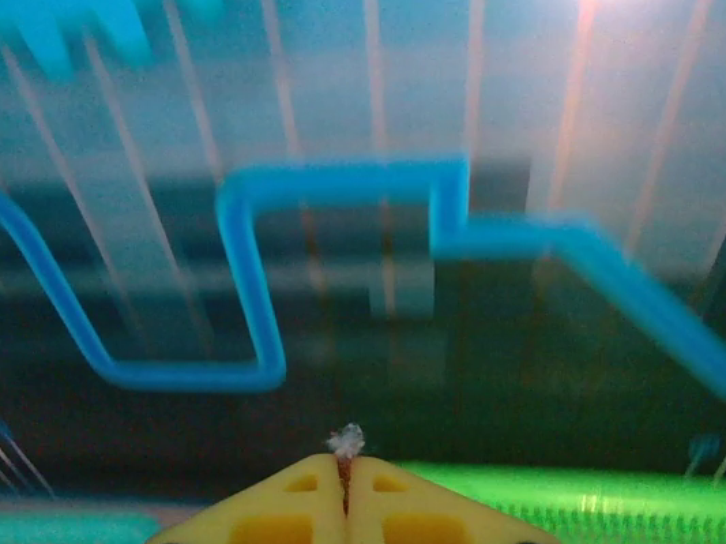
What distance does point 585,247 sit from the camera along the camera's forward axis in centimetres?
25.3

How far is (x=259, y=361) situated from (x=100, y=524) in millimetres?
137

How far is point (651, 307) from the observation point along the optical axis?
0.273 m

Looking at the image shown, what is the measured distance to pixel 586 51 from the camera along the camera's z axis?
198mm

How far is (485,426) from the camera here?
34.4 cm

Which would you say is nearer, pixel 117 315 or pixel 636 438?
pixel 117 315

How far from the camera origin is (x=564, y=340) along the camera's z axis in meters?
0.292

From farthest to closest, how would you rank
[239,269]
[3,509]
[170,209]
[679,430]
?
[3,509] > [679,430] > [239,269] > [170,209]

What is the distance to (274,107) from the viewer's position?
0.721ft

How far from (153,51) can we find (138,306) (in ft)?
0.482

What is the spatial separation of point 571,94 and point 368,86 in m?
0.078

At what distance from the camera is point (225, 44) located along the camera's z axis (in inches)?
8.08

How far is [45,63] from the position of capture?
21.4 centimetres

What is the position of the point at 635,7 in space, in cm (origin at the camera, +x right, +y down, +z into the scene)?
(9.3, -9.0, 18.8)

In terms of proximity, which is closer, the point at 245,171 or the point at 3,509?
the point at 245,171

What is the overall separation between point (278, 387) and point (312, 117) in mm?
181

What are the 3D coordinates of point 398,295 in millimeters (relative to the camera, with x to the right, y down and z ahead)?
(18, 12, 279)

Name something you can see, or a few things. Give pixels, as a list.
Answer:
- thin red cable (345, 465)
